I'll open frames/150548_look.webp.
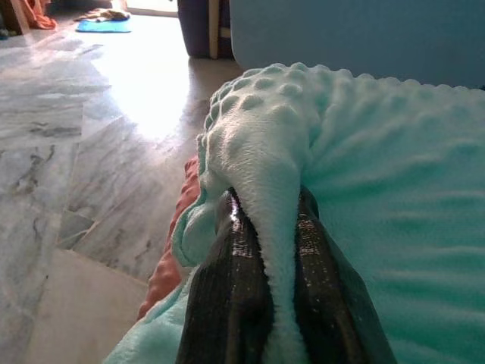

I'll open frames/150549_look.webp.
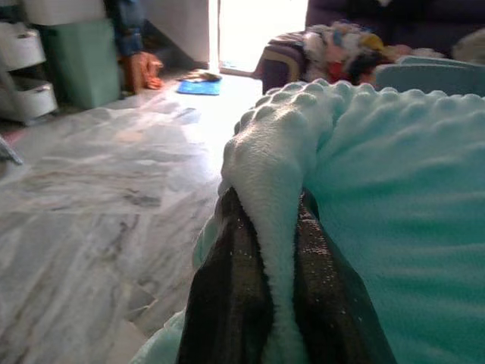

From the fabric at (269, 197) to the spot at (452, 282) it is 61 mm.
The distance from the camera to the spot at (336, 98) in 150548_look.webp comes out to 138 mm.
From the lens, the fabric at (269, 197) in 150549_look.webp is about 69 mm away.
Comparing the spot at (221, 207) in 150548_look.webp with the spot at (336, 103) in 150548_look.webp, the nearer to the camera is the spot at (221, 207) in 150548_look.webp.
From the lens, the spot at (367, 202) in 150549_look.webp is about 107 mm away.
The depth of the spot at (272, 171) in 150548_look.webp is 78 mm.
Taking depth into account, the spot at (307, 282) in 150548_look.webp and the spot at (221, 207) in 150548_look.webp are 30 mm apart.
